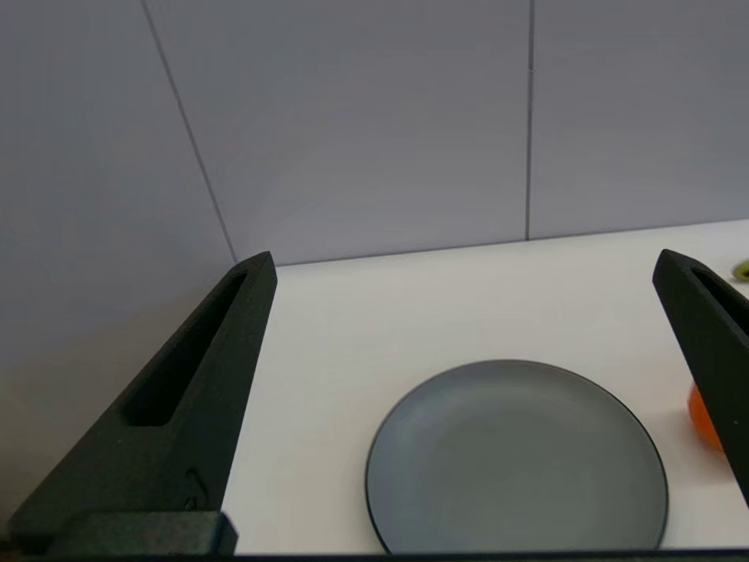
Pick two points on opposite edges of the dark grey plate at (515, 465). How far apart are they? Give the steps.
Physical span ≈ 22.3 cm
Opposite edges: (368, 458), (657, 454)
Apparent span = √((657 - 368)² + (458 - 454)²) = 289 px
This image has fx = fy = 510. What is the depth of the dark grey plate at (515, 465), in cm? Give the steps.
Distance from the camera = focal length × physical span / apparent span = 510 × 22.3 / 289 = 39.4 cm
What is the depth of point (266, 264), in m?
0.116
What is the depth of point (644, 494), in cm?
36.0
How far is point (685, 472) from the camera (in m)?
0.389
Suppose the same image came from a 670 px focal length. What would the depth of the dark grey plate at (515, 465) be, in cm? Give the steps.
Distance from the camera = focal length × physical span / apparent span = 670 × 22.3 / 289 = 51.7 cm
